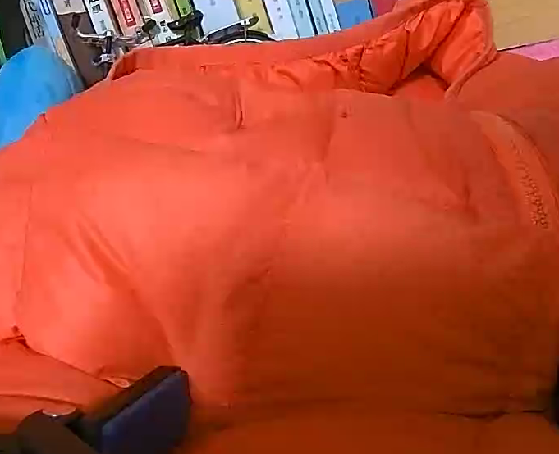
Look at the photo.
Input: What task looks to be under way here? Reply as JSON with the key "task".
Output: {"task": "handling or folding a piece of clothing"}
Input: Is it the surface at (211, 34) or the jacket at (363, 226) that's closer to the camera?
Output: The jacket at (363, 226)
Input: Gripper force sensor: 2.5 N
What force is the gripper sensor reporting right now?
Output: 2.5 N
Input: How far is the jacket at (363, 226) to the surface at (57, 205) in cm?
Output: Around 7.6 centimetres
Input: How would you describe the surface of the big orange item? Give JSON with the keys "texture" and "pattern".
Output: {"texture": "puffy and wrinkled, with seams", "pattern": "plain"}
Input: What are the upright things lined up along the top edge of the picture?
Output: A row of books
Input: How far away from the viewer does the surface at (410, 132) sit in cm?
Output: Around 16.2 centimetres
